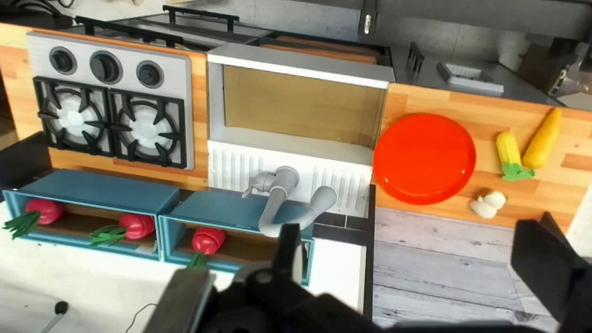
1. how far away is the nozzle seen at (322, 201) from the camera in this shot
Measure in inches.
28.1 inches.
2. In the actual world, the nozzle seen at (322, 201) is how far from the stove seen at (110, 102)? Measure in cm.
43.4 centimeters.
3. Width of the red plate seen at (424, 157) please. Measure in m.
0.179 meters.
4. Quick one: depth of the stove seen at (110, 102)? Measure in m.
0.728 meters.
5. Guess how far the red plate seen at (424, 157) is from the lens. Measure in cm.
71.0 centimeters.
